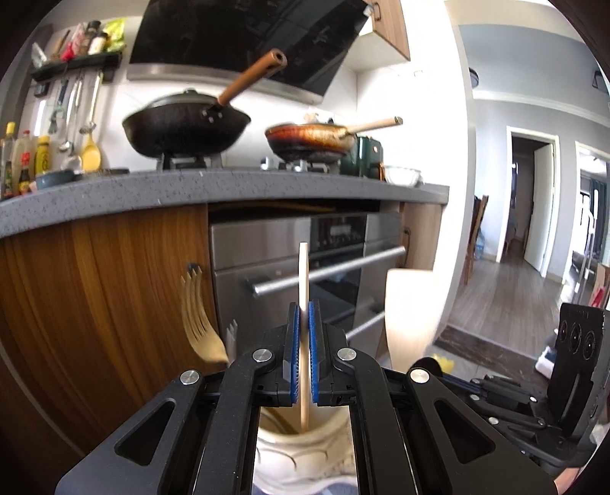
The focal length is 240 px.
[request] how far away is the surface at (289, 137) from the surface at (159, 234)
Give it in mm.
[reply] 519 millimetres
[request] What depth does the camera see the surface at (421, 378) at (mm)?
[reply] 63 millimetres
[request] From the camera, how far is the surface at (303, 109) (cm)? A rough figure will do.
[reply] 101 centimetres
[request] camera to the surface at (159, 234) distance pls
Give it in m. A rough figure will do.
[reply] 0.29 metres
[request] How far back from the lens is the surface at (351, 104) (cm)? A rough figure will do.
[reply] 118 centimetres
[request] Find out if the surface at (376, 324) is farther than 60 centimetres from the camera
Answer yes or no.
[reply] yes
